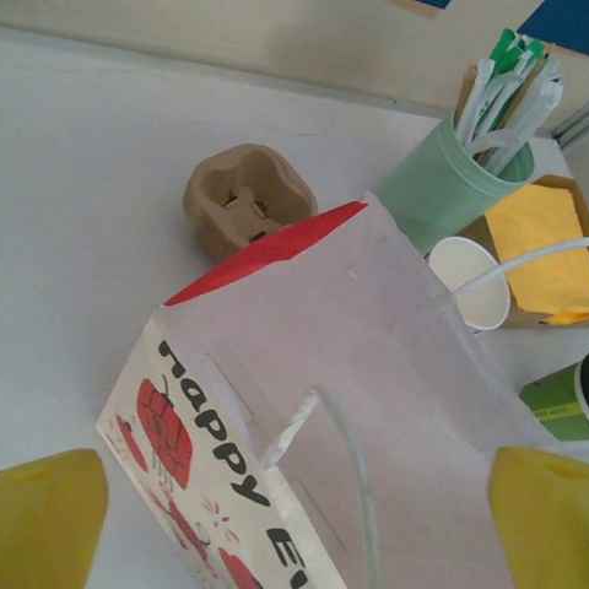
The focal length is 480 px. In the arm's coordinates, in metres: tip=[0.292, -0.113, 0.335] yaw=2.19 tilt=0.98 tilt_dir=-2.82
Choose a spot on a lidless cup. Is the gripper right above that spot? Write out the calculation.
Lidless cup: pixel (473, 280)
Spot straight below the gripper: (123, 521)
Error right in the image ≈ 0.246 m
Error up in the image ≈ 0.185 m
Image right, in the arm's axes = (cos(yaw), sin(yaw)) = (cos(2.19), sin(2.19)) = (-0.580, 0.814)
Image up, in the arm's axes = (-sin(yaw), cos(yaw)) = (-0.814, -0.580)
Move = error right × image right + error up × image up = 0.246 × (-0.580, 0.814) + 0.185 × (-0.814, -0.580) = (-0.293, 0.093) m
Target = tip + move = (0.292, -0.113) + (-0.293, 0.093) = (-0.001, -0.020) m
Length of the move = √((-0.293)² + 0.093²) = 0.307 m
Lined up (within 0.02 m)? 0.307 ≥ 0.02, so no
